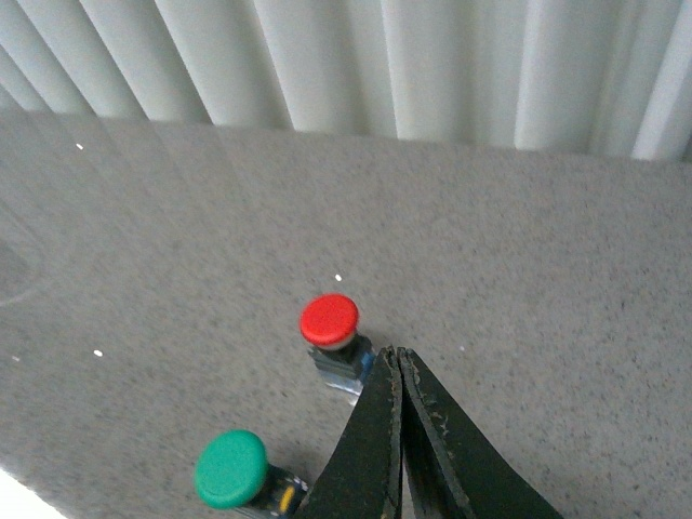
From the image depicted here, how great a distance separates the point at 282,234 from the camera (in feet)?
1.55

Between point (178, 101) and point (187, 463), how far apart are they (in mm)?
583

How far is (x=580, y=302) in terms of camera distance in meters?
0.34

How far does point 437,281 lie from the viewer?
382 millimetres

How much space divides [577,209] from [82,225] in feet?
1.97

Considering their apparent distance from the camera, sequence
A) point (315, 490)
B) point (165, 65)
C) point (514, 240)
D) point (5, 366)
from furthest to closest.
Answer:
point (165, 65)
point (5, 366)
point (514, 240)
point (315, 490)

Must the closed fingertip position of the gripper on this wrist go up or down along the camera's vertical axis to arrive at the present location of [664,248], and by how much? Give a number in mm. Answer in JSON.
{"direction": "up", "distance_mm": 36}

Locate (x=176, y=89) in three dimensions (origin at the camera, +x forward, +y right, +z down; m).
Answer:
(0.678, -0.269, -0.278)

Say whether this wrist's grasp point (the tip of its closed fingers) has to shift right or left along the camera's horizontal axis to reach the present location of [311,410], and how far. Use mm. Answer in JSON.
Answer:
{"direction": "left", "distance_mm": 33}

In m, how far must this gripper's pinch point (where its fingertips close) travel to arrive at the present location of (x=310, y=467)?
0.23

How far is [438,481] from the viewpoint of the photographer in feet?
0.22

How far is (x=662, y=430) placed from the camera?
0.858 ft

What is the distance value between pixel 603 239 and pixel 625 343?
0.11m

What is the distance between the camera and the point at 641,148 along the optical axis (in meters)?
0.44

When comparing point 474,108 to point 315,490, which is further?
point 474,108

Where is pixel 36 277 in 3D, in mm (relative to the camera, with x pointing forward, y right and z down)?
(517, -376, 15)

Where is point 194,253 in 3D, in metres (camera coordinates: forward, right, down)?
(0.480, -0.170, -0.012)

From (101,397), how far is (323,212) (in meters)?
0.28

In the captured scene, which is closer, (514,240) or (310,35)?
(514,240)

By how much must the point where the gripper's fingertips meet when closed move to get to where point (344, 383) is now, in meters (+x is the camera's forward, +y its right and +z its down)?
(0.212, -0.009, 0.064)

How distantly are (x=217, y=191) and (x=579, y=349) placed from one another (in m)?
0.45

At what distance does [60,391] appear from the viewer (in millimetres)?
383

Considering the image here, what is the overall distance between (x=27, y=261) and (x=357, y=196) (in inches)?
16.95

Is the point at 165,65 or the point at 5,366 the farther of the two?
the point at 165,65

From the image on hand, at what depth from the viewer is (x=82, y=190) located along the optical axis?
645 mm

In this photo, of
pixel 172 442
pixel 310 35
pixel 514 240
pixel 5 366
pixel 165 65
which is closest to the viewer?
pixel 172 442

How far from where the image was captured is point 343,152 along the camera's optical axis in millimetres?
562
